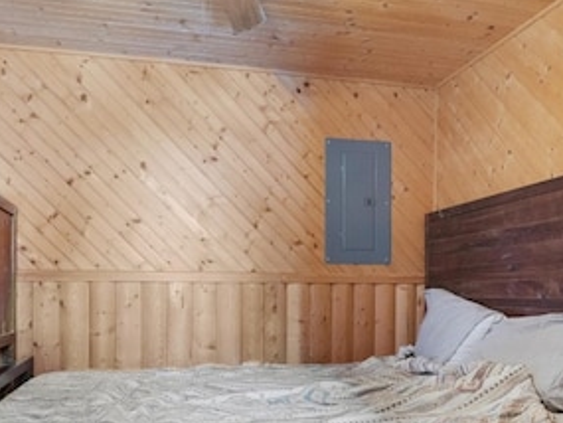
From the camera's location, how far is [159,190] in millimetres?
3322

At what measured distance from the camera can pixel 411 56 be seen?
10.8 ft

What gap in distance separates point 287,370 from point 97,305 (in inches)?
44.9

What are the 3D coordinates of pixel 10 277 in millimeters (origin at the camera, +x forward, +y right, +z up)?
(2993, -1385, -353)

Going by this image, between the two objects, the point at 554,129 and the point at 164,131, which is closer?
the point at 554,129

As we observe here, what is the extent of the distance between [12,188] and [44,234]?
289 millimetres

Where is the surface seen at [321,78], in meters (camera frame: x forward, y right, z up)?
(3.60, 0.24, 0.78)

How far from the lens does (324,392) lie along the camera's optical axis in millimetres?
2050

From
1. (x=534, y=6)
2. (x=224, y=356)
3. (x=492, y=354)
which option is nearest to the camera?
(x=492, y=354)

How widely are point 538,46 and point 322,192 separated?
1.36 metres

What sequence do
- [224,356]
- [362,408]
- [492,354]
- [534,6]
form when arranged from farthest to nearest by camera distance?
[224,356] → [534,6] → [492,354] → [362,408]

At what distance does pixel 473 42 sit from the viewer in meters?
3.12

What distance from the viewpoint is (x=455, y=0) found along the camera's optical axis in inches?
106

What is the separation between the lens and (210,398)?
6.91 ft

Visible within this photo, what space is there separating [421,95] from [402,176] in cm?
53

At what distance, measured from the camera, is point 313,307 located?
11.2 feet

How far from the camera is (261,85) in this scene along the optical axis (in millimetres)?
3522

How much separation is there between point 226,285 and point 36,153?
1244mm

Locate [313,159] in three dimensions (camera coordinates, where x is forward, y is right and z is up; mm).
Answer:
(3537, 195, 296)

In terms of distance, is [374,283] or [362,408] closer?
[362,408]

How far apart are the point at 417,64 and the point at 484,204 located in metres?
0.94

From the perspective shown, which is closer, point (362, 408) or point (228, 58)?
point (362, 408)

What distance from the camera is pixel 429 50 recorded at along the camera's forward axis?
322cm
